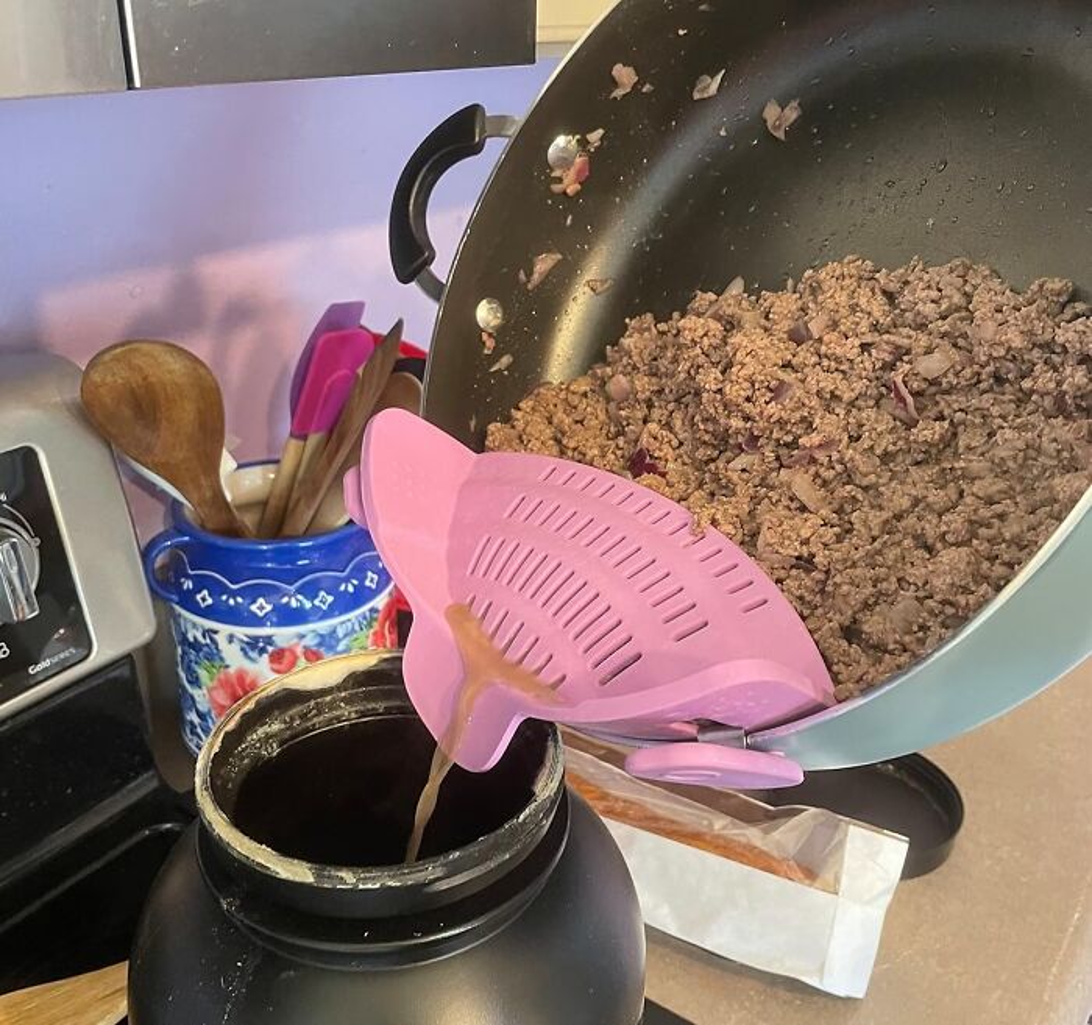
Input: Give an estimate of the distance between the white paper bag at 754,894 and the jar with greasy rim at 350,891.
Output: about 0.289 m
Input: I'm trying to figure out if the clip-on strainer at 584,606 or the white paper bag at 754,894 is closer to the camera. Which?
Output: the clip-on strainer
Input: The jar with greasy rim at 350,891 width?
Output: about 0.181 m
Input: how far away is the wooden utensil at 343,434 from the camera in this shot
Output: about 0.985 m
